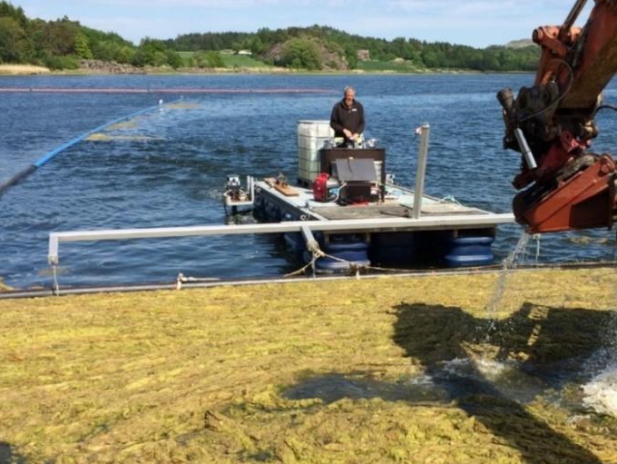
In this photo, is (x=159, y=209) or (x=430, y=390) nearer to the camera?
(x=430, y=390)

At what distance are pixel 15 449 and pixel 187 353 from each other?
7.11 ft

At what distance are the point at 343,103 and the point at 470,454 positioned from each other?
11.0 metres

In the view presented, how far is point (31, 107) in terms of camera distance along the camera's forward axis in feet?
194

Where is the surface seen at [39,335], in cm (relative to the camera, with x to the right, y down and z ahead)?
(-287, 112, 855)

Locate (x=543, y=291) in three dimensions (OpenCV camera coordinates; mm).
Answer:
(3109, 787, 9893)

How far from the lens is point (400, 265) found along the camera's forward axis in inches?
527

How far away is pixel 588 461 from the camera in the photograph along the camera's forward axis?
17.7 ft

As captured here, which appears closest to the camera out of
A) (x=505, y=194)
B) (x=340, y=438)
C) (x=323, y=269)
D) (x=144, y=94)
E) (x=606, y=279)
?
(x=340, y=438)

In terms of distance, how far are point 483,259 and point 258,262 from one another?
15.7 feet

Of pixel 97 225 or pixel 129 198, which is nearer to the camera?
pixel 97 225

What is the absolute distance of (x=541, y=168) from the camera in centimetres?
675

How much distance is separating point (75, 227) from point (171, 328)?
1065cm

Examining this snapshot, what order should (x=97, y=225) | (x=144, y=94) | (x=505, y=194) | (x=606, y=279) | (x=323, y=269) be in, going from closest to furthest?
(x=606, y=279)
(x=323, y=269)
(x=97, y=225)
(x=505, y=194)
(x=144, y=94)

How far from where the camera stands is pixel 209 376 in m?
7.20

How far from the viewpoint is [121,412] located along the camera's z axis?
21.3 ft

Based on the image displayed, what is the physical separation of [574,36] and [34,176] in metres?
23.0

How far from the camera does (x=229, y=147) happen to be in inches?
1340

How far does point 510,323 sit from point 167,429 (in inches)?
167

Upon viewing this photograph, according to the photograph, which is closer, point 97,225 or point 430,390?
point 430,390

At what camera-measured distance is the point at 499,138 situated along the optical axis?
3996cm

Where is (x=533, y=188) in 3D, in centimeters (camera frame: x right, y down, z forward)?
(204, -40, 687)

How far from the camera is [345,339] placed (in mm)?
8178
